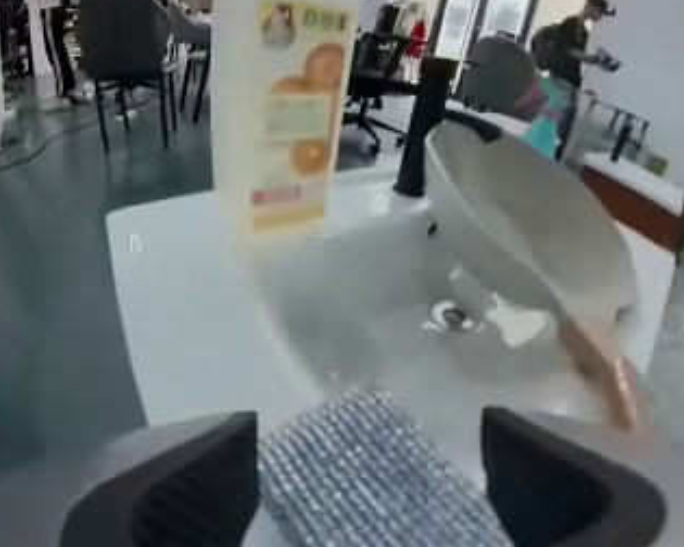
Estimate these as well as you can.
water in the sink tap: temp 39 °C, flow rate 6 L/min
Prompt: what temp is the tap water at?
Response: The tap water is at 39 °C.

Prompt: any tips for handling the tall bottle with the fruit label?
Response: Keep it upright and grip it gently around the body so it doesn't tip or get squeezed.

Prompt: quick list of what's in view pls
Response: sink, black faucet, labelled bottle, silvery textured pad, pale oval dish, gripper fingers, chairs, a person

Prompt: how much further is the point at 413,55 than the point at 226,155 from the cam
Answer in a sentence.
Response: The point at 413,55 is 406.9cm farther back.

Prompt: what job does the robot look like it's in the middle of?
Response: probably washing dishes at a sink

